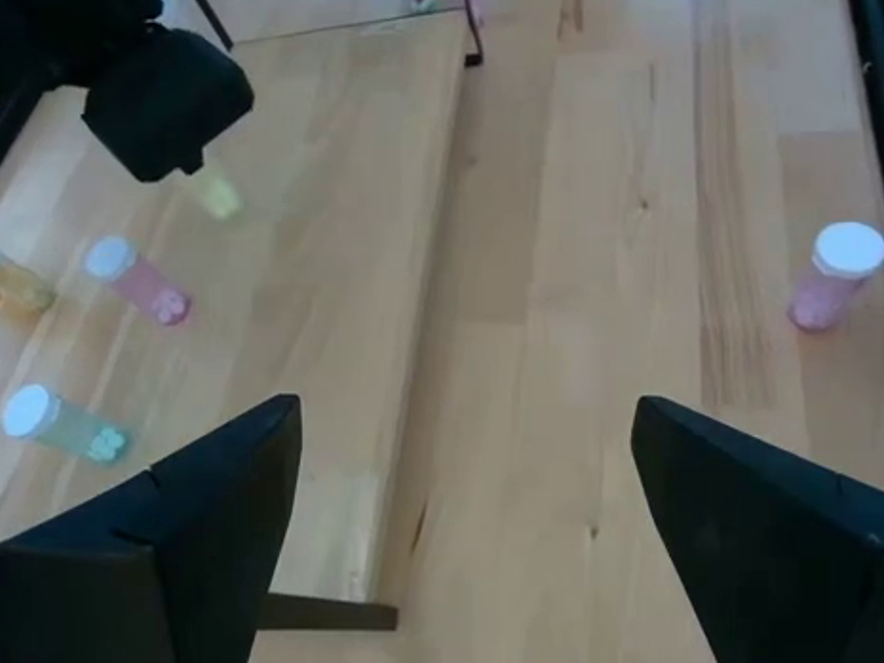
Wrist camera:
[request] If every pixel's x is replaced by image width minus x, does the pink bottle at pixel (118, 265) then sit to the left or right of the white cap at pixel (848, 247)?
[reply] Right.
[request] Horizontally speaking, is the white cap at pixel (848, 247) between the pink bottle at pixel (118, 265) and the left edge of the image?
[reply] No.
